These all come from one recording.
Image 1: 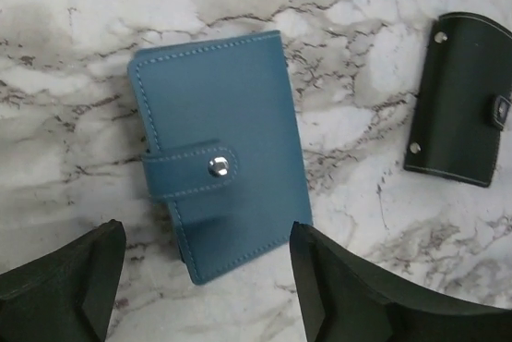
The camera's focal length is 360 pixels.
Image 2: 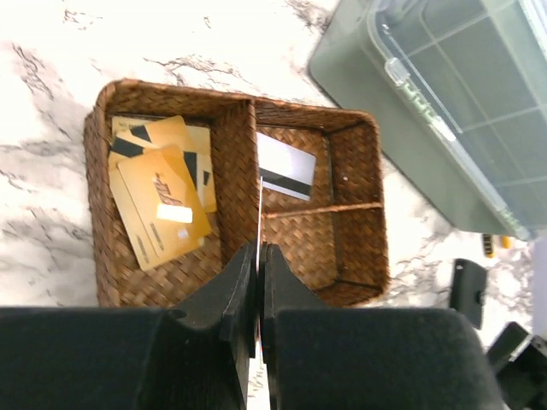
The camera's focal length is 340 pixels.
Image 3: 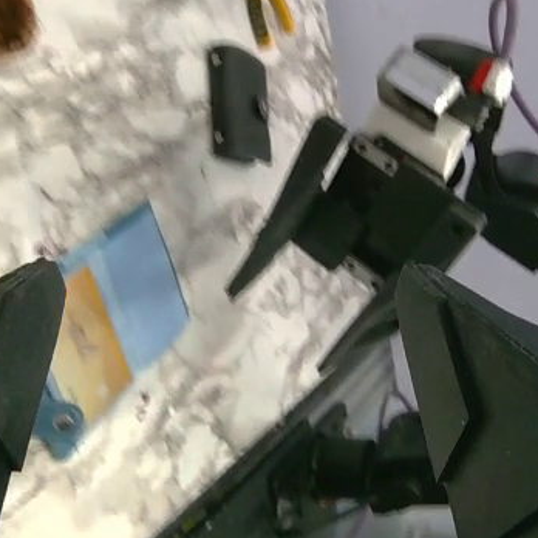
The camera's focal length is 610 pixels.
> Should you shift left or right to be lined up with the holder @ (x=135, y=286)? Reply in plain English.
Pretty sure it's left.
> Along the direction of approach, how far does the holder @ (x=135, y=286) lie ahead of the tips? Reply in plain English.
I'd say 5.9 inches.
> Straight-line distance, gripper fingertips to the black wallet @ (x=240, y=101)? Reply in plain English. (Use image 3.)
About 16.7 inches from the black wallet @ (x=240, y=101).
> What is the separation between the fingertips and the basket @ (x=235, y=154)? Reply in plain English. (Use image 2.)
6.1 inches away.
